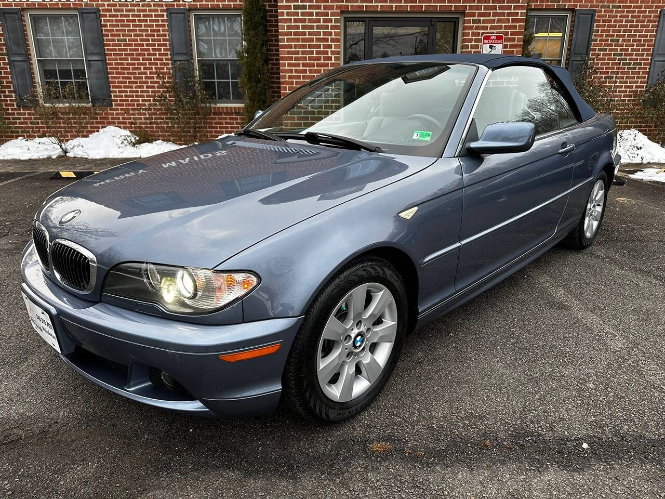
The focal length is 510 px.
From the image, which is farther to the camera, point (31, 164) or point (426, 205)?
point (31, 164)

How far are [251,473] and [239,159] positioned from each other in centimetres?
149

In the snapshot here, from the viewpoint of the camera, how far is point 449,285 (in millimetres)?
2613

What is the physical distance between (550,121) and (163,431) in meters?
2.98

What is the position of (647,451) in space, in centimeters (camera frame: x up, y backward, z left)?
(-82, -207, -128)

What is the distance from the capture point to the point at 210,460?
80.3 inches

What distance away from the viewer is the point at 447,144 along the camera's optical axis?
8.34 feet

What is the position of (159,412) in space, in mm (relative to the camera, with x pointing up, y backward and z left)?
(-742, -2320, 785)

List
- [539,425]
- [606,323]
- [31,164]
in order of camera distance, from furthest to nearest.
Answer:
[31,164] → [606,323] → [539,425]

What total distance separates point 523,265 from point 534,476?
1.65 meters

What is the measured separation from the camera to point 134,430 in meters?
2.20

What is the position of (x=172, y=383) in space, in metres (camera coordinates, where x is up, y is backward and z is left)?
(-0.49, -1.88, 0.59)

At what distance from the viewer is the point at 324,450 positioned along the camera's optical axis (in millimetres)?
2086

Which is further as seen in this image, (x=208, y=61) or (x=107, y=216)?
(x=208, y=61)

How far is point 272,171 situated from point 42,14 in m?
8.61

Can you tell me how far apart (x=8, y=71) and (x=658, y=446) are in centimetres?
1041

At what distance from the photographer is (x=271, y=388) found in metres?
1.88

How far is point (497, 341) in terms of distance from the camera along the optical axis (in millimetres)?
2938

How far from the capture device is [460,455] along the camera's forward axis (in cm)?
205

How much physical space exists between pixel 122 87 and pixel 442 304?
818cm

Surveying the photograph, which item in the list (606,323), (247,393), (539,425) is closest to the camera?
(247,393)

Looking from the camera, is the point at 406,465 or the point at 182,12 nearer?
the point at 406,465

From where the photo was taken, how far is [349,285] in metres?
2.00
